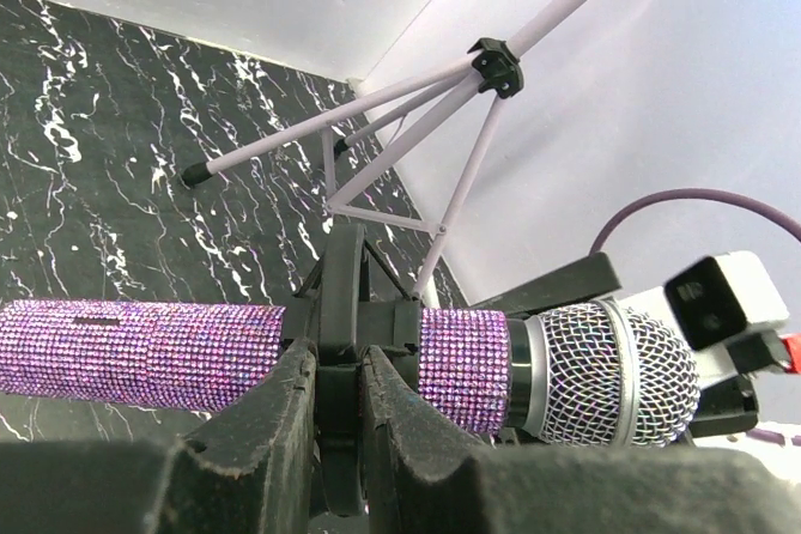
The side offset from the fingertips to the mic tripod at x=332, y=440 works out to 1 millimeter to the left.
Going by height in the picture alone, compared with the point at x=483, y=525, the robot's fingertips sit higher.
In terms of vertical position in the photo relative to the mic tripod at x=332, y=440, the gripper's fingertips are further up.
